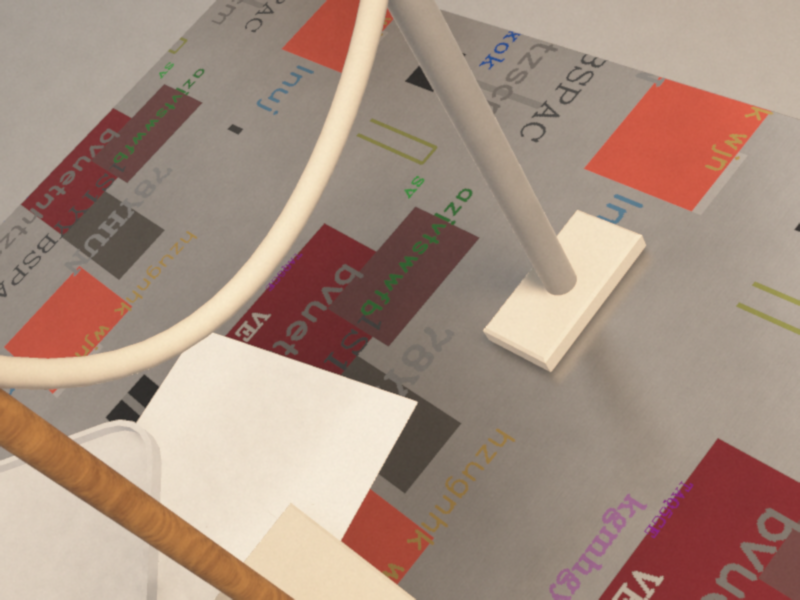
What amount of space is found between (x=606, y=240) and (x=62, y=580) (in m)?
0.420

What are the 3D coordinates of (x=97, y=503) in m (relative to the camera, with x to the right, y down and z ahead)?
(-0.132, 0.089, 0.480)

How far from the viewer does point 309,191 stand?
0.503 meters

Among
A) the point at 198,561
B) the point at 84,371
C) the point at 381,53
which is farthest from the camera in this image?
the point at 381,53

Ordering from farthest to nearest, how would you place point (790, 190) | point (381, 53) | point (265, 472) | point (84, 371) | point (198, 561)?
point (381, 53)
point (265, 472)
point (790, 190)
point (198, 561)
point (84, 371)

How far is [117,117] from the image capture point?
1.019 metres

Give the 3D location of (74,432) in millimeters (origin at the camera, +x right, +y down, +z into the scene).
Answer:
(-240, 98, 809)

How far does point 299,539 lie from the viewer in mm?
655

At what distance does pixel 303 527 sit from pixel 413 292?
180 millimetres

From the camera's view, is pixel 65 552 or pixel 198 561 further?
pixel 65 552

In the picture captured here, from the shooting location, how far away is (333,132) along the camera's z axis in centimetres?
50.1

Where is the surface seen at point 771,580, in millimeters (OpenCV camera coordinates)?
(184, 139, 544)

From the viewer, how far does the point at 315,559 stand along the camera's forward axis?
0.643 m

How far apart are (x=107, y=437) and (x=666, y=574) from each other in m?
0.413

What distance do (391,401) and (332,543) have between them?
0.339 ft

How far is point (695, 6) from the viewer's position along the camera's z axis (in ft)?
6.314

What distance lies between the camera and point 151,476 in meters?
0.738

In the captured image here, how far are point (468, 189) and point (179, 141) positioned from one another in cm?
30.5

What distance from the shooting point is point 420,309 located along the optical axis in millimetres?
736

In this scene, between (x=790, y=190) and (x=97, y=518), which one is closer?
(x=790, y=190)

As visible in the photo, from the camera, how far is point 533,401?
659mm

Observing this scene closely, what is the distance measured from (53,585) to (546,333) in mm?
368

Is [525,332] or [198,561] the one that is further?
[525,332]
